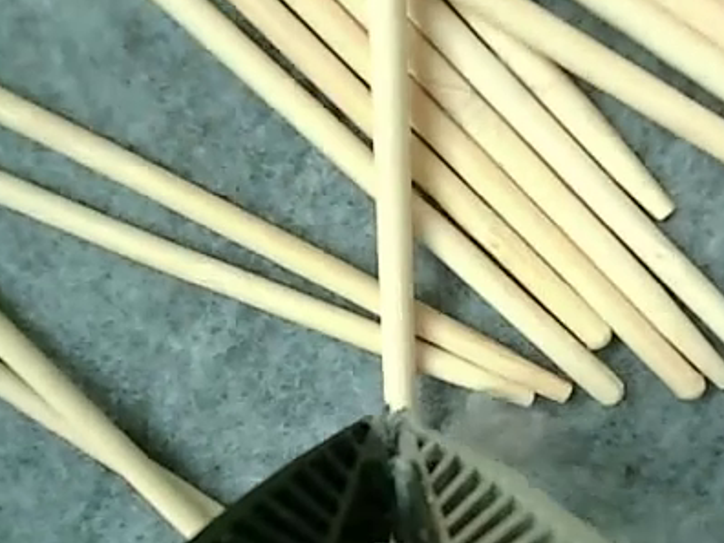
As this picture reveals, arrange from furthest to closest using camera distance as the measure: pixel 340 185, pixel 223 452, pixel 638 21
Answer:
1. pixel 223 452
2. pixel 340 185
3. pixel 638 21

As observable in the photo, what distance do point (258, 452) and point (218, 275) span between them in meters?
0.039

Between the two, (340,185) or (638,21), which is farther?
(340,185)

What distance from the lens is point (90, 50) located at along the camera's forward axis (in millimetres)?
139

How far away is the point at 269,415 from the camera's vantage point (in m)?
0.160

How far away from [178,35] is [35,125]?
0.095 feet

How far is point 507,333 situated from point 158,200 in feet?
0.213

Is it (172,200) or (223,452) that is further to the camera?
(223,452)

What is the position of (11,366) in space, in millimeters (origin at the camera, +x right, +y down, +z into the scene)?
(-66, 18, 163)

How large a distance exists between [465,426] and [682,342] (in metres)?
0.043

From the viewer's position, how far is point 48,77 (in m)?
0.142

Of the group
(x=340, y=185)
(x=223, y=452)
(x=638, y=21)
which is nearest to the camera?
(x=638, y=21)

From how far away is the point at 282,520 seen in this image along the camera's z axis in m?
0.106

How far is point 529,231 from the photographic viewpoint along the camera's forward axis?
5.40 inches

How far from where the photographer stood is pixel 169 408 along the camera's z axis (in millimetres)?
163

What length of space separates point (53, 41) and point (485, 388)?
92 mm

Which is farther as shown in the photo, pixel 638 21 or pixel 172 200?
pixel 172 200

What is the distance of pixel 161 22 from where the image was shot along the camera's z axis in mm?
136

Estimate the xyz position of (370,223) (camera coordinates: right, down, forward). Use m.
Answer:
(0.001, -0.008, 0.143)

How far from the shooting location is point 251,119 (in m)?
0.139

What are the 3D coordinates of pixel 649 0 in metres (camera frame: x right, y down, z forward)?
(0.042, -0.039, 0.119)

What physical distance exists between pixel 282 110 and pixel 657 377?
8.1cm

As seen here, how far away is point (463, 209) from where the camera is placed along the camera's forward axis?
137 millimetres
